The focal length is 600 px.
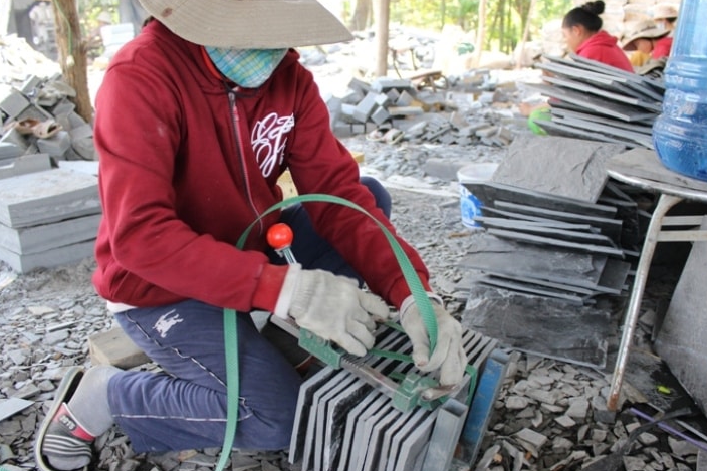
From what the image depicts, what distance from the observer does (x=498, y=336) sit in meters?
2.61

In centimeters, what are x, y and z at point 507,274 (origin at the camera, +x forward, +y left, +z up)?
(266, -69, -18)

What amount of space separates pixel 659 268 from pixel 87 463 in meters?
3.01

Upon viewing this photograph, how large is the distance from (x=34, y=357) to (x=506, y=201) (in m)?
2.20

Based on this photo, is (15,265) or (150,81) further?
(15,265)

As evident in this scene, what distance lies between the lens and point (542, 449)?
202 cm

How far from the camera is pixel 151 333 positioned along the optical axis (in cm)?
184

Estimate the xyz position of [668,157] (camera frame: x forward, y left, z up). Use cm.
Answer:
(217, -115, 29)

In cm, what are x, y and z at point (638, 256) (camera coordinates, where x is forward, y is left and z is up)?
(294, -141, -10)

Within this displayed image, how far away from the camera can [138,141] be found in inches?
61.2

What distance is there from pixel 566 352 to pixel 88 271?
2.58 m

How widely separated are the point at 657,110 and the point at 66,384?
9.66 ft

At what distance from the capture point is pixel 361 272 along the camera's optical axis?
2005 mm

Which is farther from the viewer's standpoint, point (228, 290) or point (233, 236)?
point (233, 236)

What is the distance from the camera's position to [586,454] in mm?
1985

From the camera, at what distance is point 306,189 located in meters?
2.15

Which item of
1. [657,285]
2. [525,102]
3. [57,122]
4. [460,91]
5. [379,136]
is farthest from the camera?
[460,91]

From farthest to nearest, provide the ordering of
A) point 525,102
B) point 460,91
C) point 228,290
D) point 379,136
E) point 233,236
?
point 460,91, point 525,102, point 379,136, point 233,236, point 228,290

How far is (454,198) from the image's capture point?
4.99 m

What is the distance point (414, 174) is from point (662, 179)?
13.5 ft

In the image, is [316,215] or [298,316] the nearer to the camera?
[298,316]

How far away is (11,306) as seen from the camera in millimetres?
3019

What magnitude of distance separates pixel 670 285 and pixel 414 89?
21.1 feet
